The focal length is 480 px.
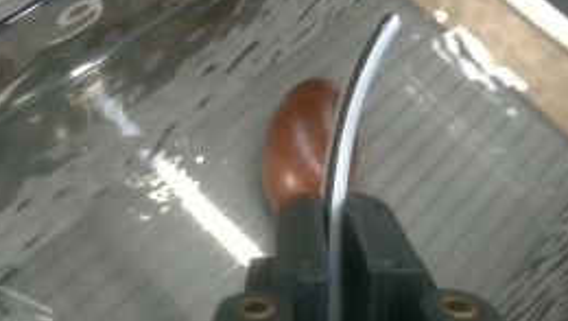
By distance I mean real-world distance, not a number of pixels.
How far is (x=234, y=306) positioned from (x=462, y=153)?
0.194 m

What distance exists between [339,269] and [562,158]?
0.672 ft

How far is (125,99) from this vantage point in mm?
191

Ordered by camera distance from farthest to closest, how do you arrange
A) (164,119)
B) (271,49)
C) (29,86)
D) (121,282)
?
(271,49) > (164,119) > (121,282) > (29,86)

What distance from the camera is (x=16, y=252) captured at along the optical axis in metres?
0.180

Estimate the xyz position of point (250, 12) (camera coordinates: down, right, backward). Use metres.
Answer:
(-0.065, -0.015, -0.215)

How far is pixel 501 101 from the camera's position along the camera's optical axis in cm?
25.0

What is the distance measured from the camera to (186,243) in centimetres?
19.6

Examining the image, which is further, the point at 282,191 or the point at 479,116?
the point at 479,116

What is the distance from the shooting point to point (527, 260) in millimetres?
216

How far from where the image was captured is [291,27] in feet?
0.772

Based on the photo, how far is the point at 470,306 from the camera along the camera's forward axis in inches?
2.64

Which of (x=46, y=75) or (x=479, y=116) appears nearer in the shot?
(x=46, y=75)

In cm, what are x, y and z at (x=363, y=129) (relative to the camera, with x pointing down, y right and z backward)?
(-1.4, 3.8, -23.1)

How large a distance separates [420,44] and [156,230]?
0.548ft

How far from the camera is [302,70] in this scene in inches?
9.45

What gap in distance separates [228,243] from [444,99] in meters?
0.133

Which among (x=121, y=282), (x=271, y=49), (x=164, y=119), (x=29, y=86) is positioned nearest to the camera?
(x=29, y=86)

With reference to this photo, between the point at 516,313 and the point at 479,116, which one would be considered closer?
the point at 516,313

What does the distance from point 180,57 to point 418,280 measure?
15.6cm

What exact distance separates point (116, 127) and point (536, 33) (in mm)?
203

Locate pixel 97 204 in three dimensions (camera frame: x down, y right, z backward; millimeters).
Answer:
(18, -78, -197)

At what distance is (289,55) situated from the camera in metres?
0.242
